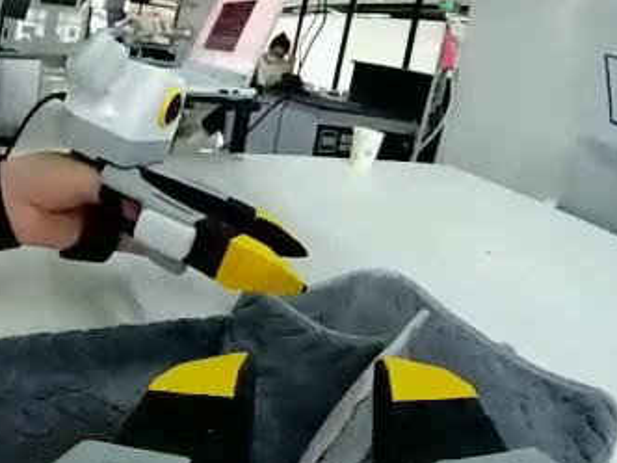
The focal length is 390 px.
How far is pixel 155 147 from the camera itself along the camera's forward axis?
0.243 metres

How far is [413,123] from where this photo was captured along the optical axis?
272.3 centimetres

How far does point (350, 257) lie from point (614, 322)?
344mm

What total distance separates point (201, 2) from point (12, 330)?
5.732m

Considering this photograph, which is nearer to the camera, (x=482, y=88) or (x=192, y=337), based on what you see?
(x=192, y=337)

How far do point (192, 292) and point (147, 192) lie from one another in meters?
0.112

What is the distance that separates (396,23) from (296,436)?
13.872ft

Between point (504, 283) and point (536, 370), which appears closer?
point (536, 370)

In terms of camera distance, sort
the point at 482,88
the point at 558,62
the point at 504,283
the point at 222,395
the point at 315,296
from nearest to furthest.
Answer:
the point at 222,395
the point at 315,296
the point at 504,283
the point at 558,62
the point at 482,88

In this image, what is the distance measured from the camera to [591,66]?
6.364ft

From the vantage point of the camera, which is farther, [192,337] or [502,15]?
[502,15]

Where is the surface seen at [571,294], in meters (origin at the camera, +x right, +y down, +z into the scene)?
(0.339, 0.093, 0.424)

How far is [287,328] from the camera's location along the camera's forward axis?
0.232m

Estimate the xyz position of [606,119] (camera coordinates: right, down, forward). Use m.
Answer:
(1.956, -0.651, 1.941)

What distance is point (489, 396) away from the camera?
8.49 inches

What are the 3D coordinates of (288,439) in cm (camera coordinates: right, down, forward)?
(-0.8, 9.4, 15.9)

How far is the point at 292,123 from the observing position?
7.776 feet

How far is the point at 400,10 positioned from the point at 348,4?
33.24 inches

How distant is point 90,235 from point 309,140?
6.997 ft

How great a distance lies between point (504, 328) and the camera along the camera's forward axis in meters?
0.334

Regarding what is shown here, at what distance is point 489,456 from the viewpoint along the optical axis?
6.0 centimetres

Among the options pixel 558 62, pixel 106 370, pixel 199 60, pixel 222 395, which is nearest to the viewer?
pixel 222 395

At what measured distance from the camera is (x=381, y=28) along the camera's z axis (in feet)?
12.381
